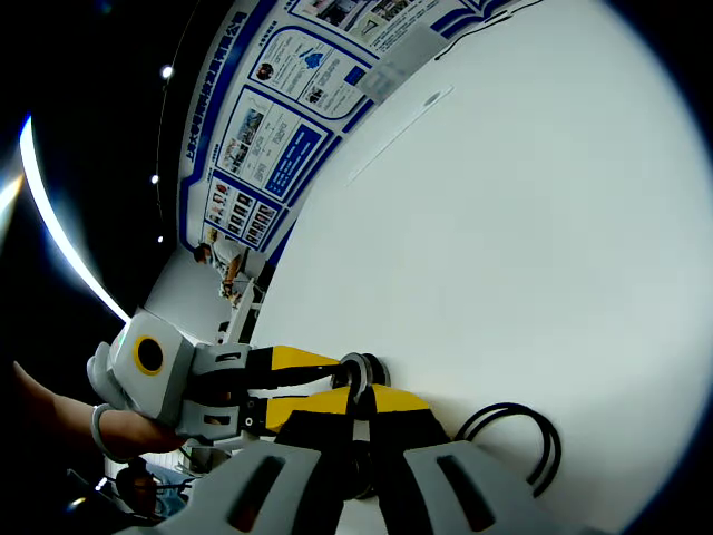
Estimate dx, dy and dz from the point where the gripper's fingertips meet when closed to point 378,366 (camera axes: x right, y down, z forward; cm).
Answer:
(0.6, -0.8, 0.7)

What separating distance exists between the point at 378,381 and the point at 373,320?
2.27 inches

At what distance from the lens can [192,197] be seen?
2.746 metres

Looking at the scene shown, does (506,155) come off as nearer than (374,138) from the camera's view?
Yes

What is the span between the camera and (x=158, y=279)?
11.057ft

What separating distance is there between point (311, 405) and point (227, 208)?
3.515 m

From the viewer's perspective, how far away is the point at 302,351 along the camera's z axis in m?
0.148

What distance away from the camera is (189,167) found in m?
2.301

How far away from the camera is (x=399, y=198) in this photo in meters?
0.238

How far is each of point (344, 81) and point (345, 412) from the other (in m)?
2.216

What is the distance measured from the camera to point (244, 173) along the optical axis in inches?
93.71

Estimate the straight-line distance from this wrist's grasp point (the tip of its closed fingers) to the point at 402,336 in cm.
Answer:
3.7

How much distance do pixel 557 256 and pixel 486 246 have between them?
45mm

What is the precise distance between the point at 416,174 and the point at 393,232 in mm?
78

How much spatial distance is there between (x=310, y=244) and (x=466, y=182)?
0.382 meters

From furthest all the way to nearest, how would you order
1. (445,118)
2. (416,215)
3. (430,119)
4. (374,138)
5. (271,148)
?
(271,148), (374,138), (430,119), (445,118), (416,215)

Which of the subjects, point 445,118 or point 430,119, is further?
point 430,119

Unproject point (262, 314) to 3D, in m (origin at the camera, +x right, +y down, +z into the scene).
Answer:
(-0.278, 0.111, 0.620)

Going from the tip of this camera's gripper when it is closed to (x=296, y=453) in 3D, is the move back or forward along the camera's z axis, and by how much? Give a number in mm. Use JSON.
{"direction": "back", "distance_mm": 73}

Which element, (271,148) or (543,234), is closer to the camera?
(543,234)

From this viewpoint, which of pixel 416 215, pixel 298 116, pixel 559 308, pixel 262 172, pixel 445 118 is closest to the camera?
pixel 559 308

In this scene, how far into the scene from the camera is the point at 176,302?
3.458 metres

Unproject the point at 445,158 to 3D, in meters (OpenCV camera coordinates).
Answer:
(0.081, -0.113, 0.198)

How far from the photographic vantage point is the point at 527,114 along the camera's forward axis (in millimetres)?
120

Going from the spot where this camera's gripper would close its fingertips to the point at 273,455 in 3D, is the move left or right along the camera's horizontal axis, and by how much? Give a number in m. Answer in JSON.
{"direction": "left", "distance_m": 0.029}

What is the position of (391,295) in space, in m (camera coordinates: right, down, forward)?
(0.023, 0.015, 0.174)

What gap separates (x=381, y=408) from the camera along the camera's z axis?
0.083 m
